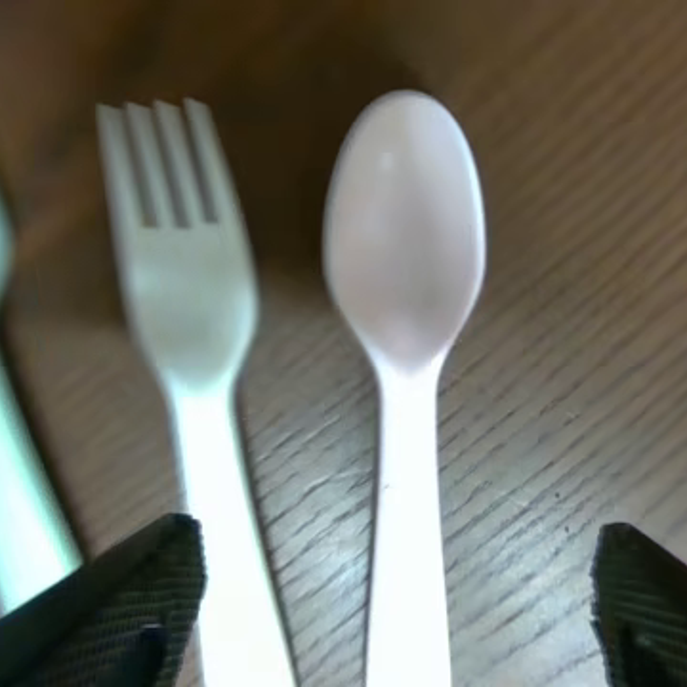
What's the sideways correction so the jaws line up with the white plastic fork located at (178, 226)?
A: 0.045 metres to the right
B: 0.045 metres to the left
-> B: 0.045 metres to the left
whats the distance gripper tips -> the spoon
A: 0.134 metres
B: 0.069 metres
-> B: 0.069 metres
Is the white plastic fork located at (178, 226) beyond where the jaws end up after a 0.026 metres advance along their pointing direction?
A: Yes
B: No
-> A: Yes
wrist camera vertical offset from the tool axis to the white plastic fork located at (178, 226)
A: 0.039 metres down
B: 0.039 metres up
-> B: 0.039 metres up
